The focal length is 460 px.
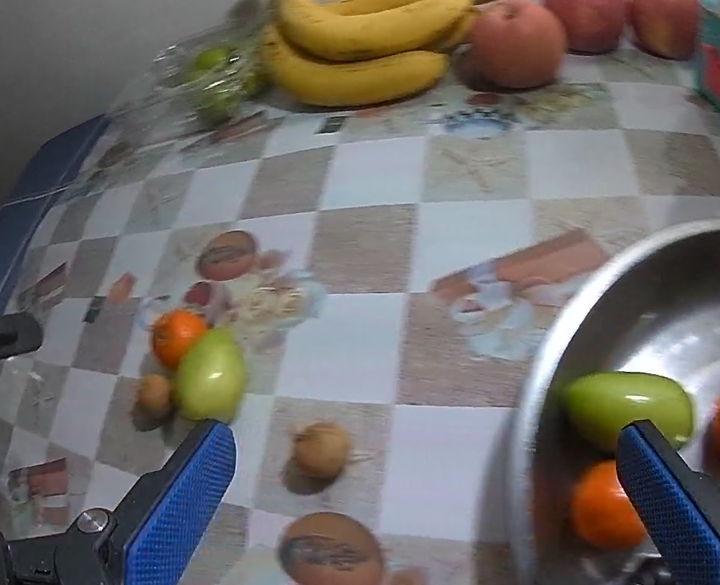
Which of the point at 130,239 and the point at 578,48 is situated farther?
the point at 130,239

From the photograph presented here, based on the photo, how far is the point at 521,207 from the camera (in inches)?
9.88

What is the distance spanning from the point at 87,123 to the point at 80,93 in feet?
0.170

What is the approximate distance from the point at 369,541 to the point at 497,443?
7.3 cm

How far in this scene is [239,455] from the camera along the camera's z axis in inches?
9.05

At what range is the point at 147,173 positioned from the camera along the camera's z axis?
1.343 ft

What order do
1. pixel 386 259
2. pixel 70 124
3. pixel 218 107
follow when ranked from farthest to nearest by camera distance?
pixel 70 124 → pixel 218 107 → pixel 386 259

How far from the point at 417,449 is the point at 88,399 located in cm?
24.4

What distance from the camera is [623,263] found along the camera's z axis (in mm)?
178

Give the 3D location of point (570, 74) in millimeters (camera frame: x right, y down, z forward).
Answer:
(161, -174, 305)

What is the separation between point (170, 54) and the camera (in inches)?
18.72

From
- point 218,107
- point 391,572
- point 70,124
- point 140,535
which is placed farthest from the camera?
point 70,124

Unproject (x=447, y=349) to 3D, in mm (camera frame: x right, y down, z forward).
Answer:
(43, 28, 223)

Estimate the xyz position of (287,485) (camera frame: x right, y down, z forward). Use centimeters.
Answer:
(-3.8, 9.5, 21.2)

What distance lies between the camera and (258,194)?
330mm

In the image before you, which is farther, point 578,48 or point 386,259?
point 578,48

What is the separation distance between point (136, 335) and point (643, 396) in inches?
12.21

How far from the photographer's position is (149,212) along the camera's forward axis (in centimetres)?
37.3

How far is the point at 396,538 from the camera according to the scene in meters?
0.183

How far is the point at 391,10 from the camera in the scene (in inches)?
12.03

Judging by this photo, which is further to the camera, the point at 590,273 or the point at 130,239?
the point at 130,239

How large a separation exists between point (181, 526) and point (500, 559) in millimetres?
141

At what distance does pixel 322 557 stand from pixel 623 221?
236 mm
